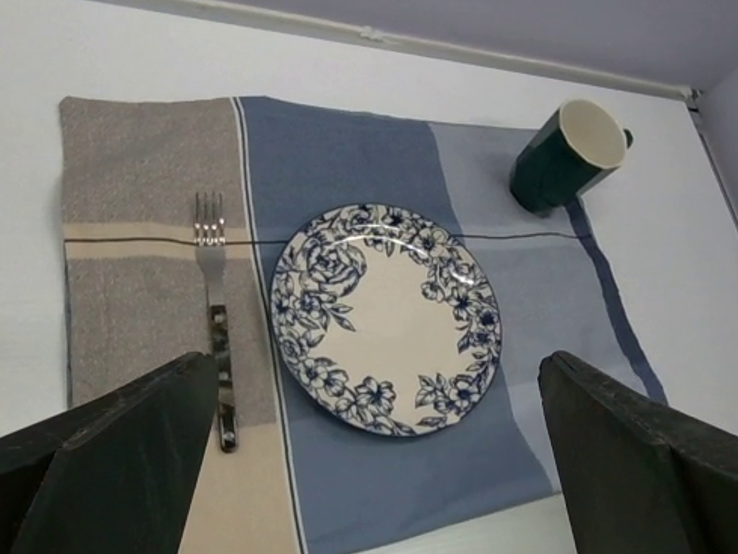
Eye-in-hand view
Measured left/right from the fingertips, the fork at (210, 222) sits 6 inches left.
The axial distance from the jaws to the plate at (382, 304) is 10 inches.
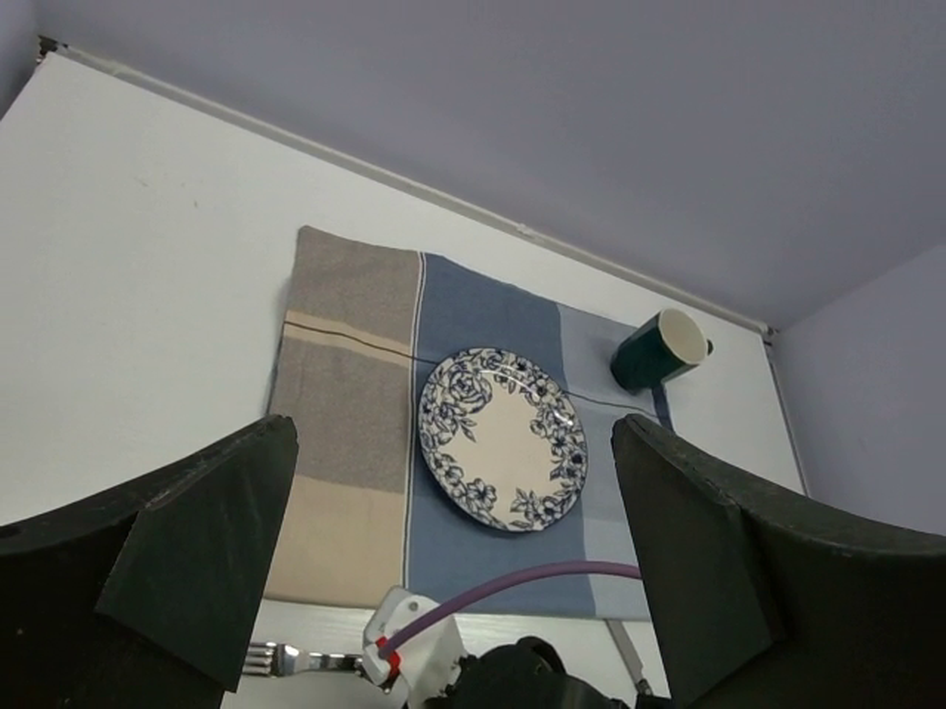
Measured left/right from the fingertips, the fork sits 6 inches left.
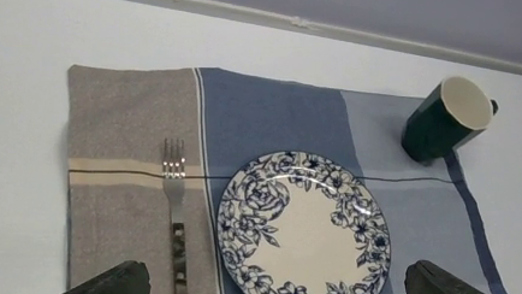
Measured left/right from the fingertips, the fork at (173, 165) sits 5 inches left.
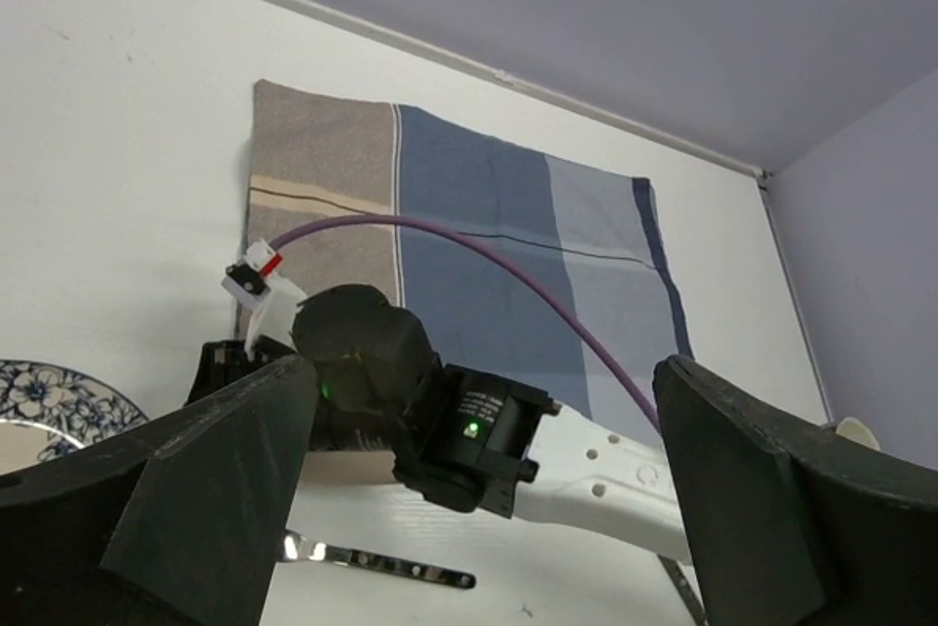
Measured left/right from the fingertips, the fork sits 6 inches left.
